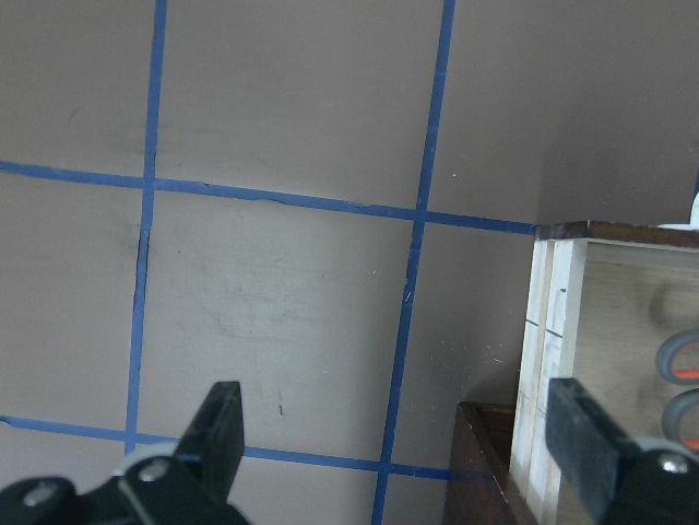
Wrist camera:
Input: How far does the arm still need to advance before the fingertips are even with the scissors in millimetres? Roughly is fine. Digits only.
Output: 170
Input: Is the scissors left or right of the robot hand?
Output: right
